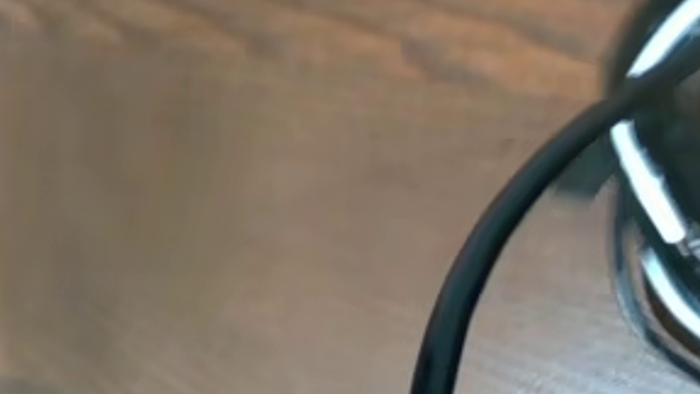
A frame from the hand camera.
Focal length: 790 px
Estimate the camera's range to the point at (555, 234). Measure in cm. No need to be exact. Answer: Approximately 24 centimetres.
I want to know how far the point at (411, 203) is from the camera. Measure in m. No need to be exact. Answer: 0.27 metres from the camera.
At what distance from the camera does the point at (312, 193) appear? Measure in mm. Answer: I'd say 302 millimetres.
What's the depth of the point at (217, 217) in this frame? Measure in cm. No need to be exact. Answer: The point at (217, 217) sits about 34 centimetres away.
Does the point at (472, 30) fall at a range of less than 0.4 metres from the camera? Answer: yes
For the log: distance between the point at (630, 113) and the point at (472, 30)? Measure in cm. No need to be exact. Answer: The distance is about 7 centimetres.
